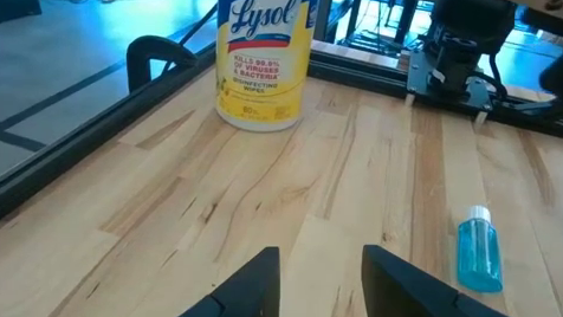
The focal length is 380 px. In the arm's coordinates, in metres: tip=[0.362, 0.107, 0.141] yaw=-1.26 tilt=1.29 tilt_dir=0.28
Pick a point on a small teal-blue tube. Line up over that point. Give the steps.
Small teal-blue tube: at (480, 248)
Where the gripper would land: below the image
Gap right in the image ≈ 0.166 m
Gap up in the image ≈ 0.154 m
Image right, in the arm's axes = (cos(yaw), sin(yaw)) = (cos(-1.26), sin(-1.26)) = (0.306, -0.952)
Image up, in the arm's axes = (-sin(yaw), cos(yaw)) = (0.952, 0.306)
Move = gap right × image right + gap up × image up = 0.166 × (0.306, -0.952) + 0.154 × (0.952, 0.306) = (0.197, -0.111) m
New position = tip + move = (0.362, 0.107) + (0.197, -0.111) = (0.559, -0.004) m
Distance to move = √(0.197² + (-0.111)²) = 0.226 m
Already lined up (within 0.02 m)? 0.226 ≥ 0.02, so no
